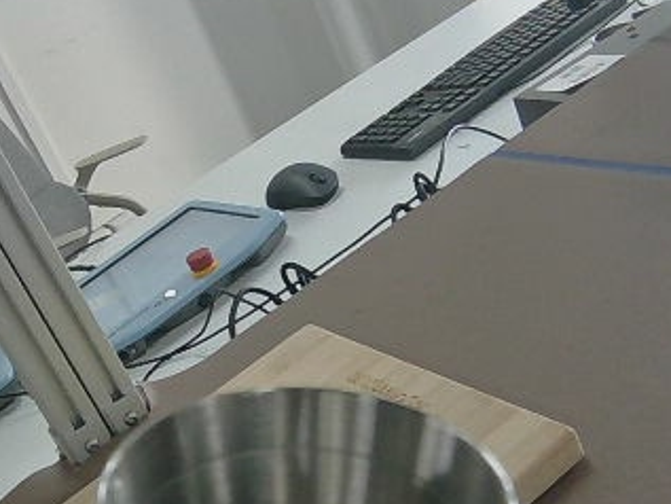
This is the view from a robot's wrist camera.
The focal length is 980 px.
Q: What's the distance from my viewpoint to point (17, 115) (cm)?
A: 249.4
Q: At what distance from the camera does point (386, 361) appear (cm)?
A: 59.6
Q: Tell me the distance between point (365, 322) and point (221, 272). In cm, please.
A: 38.9
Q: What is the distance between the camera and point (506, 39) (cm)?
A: 138.2
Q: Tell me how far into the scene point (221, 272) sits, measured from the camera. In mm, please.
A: 1042
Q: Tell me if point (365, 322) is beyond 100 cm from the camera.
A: Nope
